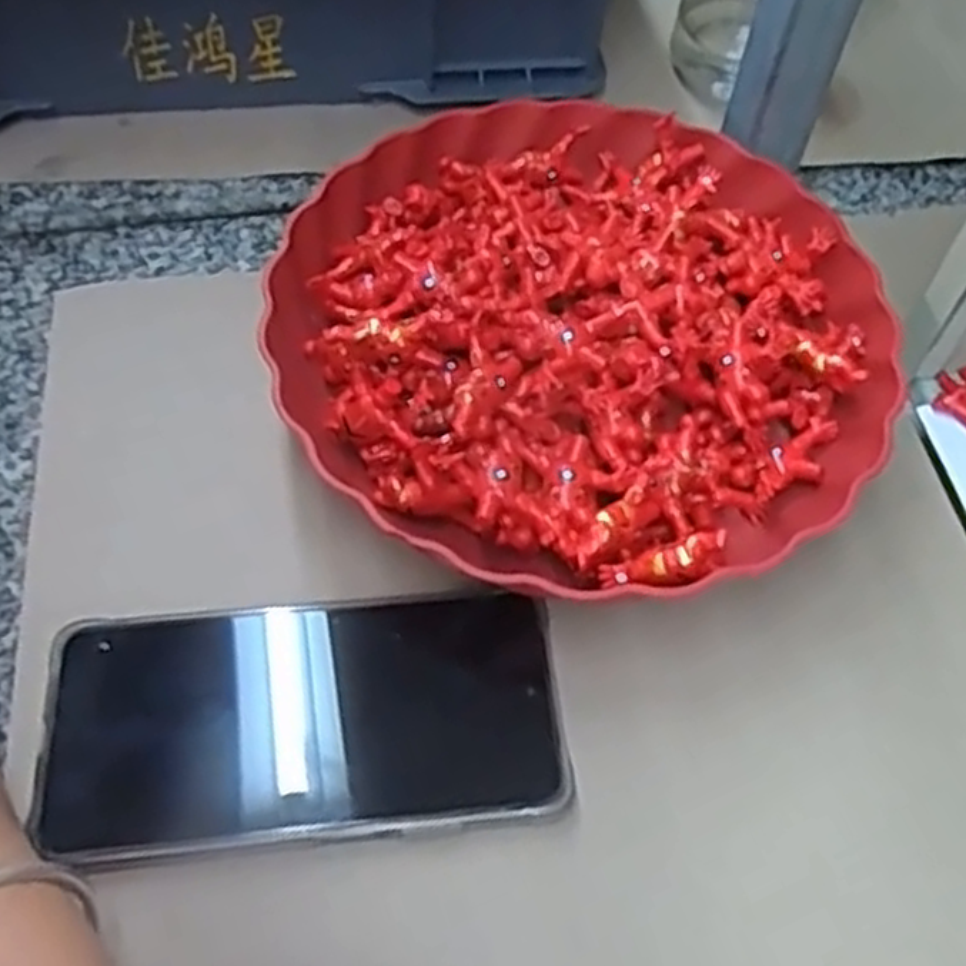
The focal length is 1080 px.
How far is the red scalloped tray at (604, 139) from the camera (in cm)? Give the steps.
Edge pixels: (256, 343), (899, 343)
Actual size across the view ≈ 26.3 cm
Size in pixels = 899 - 256 = 643 px
Distance = focal length * actual size / size in pixels = 1080 * 26.3 / 643 = 44.2 cm
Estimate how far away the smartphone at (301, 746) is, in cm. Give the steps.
Edge pixels: (39, 757), (557, 695)
Actual size across the view ≈ 17.1 cm
Size in pixels = sqrt((557 - 39)^2 + (757 - 695)^2) = 522 px
Distance = focal length * actual size / size in pixels = 1080 * 17.1 / 522 = 35.4 cm
